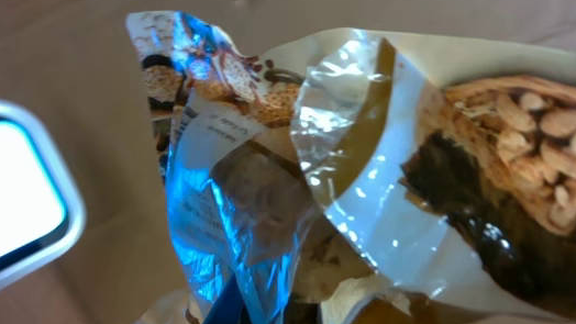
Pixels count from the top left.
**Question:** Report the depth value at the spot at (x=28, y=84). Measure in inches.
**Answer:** 10.1 in

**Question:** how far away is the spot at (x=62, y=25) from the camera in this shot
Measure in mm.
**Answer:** 247 mm

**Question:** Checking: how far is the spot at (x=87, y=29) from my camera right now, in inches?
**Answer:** 9.8 in

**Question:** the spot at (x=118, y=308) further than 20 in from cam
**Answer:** No

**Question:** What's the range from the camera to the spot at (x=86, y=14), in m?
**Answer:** 0.246 m

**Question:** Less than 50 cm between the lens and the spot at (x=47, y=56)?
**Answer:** Yes

